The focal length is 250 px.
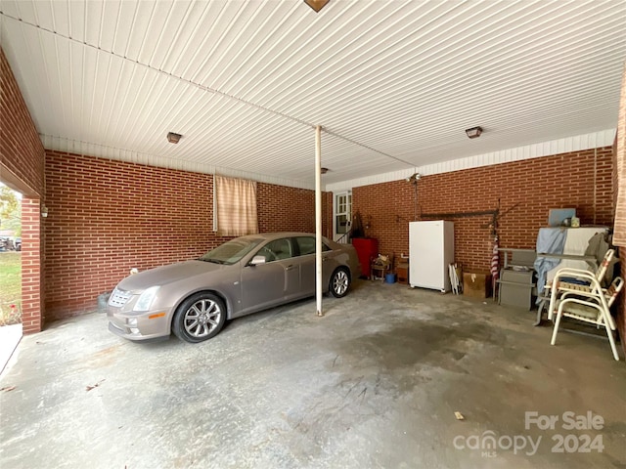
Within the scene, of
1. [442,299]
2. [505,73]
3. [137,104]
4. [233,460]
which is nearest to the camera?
[233,460]

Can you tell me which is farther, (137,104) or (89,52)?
(137,104)

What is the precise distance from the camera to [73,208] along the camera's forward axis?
14.1 ft

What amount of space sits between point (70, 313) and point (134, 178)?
2.60m

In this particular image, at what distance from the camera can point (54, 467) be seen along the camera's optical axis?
1.47 metres

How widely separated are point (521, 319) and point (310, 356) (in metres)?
3.36

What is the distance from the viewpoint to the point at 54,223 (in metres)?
4.14

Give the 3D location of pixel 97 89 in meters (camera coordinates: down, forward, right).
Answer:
(-1.60, 2.74, -2.37)

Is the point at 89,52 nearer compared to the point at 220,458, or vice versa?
the point at 220,458

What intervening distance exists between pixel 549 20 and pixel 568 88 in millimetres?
1399

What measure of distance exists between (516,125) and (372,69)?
287 centimetres

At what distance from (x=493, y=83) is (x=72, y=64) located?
4.20 metres

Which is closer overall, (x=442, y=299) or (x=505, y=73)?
(x=505, y=73)

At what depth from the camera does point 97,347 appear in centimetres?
300

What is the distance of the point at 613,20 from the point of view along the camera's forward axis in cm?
188

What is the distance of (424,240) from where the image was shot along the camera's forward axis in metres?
5.66

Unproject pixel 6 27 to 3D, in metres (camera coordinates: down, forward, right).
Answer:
(-1.55, 1.87, -2.30)

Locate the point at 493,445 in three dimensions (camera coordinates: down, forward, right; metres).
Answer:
(1.34, 1.59, 1.15)

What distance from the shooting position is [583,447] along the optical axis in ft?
5.16

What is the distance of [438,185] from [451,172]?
382 mm

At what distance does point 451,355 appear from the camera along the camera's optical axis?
272 cm

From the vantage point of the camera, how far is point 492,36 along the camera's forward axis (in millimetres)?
2029

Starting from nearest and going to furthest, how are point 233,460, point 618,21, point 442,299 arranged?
point 233,460 < point 618,21 < point 442,299
